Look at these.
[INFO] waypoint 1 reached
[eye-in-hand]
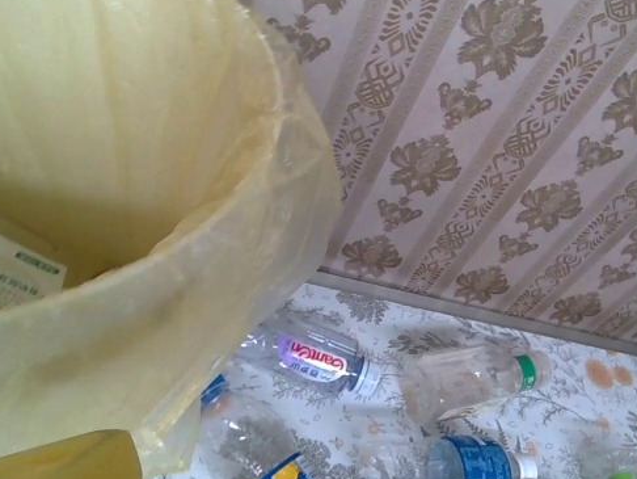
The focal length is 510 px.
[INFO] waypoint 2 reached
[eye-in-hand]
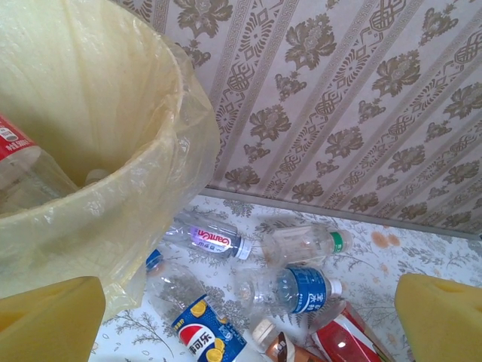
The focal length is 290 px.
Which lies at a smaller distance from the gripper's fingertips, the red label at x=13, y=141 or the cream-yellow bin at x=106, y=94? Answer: the red label
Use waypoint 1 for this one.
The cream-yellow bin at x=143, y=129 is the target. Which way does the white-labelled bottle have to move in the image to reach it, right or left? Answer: left
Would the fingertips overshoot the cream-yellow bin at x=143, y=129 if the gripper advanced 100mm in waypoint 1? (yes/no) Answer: no
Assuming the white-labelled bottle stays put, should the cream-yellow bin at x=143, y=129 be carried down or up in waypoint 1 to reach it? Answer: down
